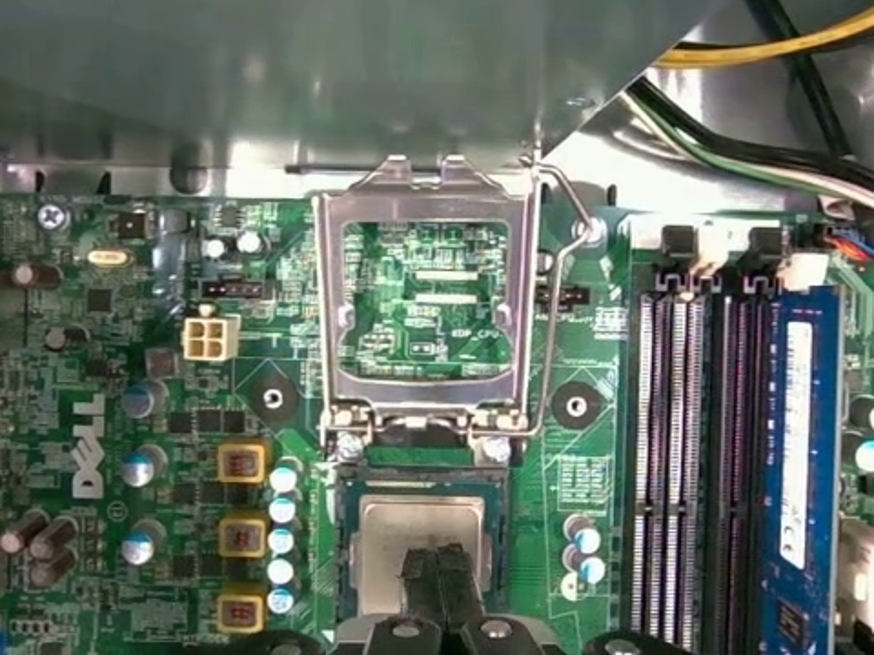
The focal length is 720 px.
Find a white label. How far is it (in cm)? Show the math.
Position in the image: (800, 332)
Edge pixels: (792, 562), (800, 322)
Apparent span = sqrt((800 - 792)**2 + (562 - 322)**2) = 240 px
True span ~ 5.3 cm
Distance = focal length * true span / apparent span = 720 * 5.3 / 240 = 15.9 cm
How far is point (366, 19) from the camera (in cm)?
7.8
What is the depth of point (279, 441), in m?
0.180
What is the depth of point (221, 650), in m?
0.099
